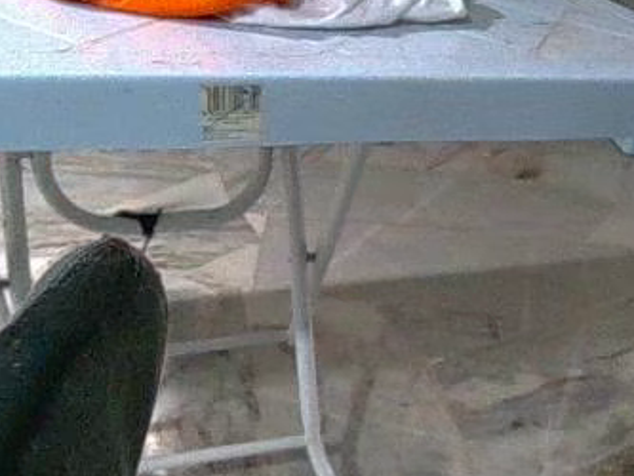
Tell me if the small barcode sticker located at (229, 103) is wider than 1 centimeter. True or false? True.
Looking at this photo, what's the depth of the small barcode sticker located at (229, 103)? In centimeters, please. 41.4
